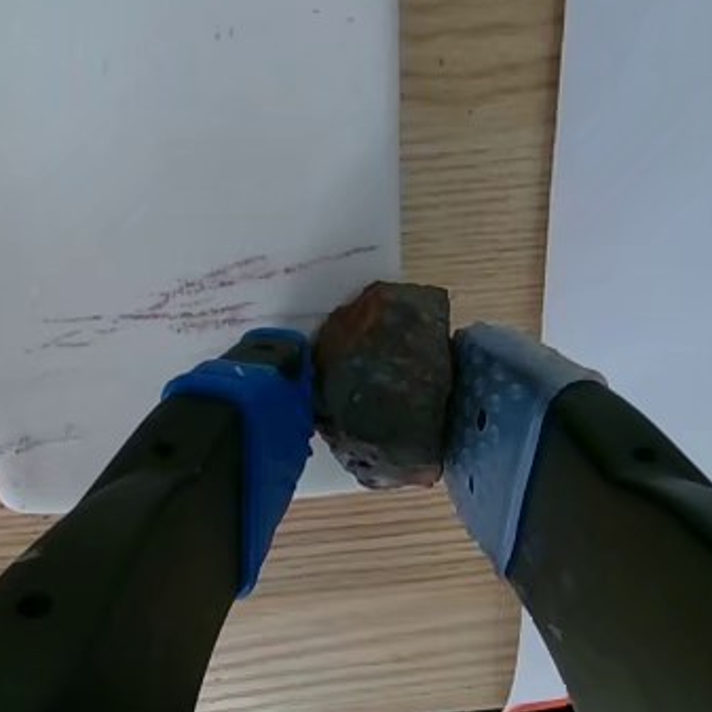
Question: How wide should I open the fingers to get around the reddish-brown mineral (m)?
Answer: 0.021

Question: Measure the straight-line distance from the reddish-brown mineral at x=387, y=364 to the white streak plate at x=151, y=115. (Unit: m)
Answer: 0.049

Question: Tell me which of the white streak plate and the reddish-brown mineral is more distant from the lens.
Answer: reddish-brown mineral

